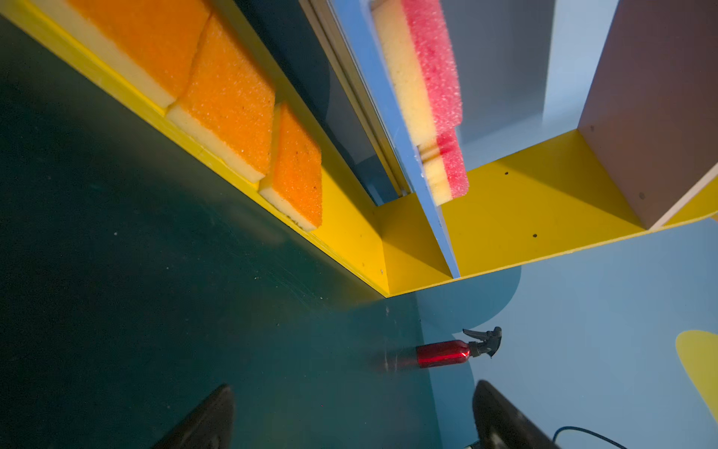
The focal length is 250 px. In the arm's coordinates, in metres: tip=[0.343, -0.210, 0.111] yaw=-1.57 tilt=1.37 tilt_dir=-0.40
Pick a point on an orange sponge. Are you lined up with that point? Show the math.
Orange sponge: pixel (290, 188)
Where the gripper would land if lowered straight down: (177, 411)
Offset right in the picture ≈ 0.010 m
Offset up in the picture ≈ 0.154 m
Picture right, in the arm's axes = (cos(yaw), sin(yaw)) = (cos(-1.57), sin(-1.57)) = (0.001, -1.000)
Picture up, in the arm's axes = (-sin(yaw), cos(yaw)) = (1.000, 0.001)
Move = offset right × picture right + offset up × picture up = 0.010 × (0.001, -1.000) + 0.154 × (1.000, 0.001) = (0.154, -0.010) m
New position = tip + move = (0.343, -0.210) + (0.154, -0.010) = (0.497, -0.220) m
Distance to move = √(0.154² + (-0.010)²) = 0.154 m
Lined up (within 0.02 m)? 0.154 ≥ 0.02, so no
